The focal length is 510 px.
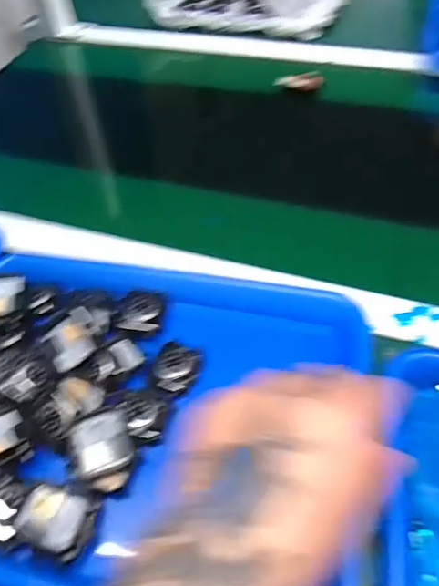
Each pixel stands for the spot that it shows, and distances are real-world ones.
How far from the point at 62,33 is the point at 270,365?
0.670m

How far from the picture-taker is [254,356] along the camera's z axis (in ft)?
1.353

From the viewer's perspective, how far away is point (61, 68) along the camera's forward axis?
0.823 metres

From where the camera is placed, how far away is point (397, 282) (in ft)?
1.635

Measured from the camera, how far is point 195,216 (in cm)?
57.9

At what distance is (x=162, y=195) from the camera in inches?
22.69

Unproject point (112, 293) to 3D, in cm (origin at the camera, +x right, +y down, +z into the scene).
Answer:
(-9.2, 0.1, 43.9)

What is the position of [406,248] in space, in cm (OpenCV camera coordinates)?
(18.0, -4.3, 49.2)

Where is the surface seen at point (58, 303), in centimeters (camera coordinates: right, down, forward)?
(-14.0, 0.9, 44.6)

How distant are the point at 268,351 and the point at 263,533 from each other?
21.4 cm

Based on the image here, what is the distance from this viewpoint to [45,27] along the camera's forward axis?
791 mm

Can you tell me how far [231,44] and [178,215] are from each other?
34.7 cm

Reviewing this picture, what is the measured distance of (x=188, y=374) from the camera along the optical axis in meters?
0.396

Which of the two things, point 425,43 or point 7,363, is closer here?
point 7,363

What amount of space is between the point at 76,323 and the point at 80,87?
590 mm

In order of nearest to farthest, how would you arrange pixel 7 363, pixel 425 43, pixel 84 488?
pixel 84 488 < pixel 7 363 < pixel 425 43

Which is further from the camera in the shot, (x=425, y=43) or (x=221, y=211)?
(x=425, y=43)

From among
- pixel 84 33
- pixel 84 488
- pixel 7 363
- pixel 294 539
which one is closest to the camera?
pixel 294 539

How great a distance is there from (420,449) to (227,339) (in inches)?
6.35

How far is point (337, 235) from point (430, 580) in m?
0.322

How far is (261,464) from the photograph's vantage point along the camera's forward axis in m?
0.222

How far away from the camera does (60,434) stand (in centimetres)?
36.0

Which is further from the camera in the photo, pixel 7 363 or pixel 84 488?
pixel 7 363
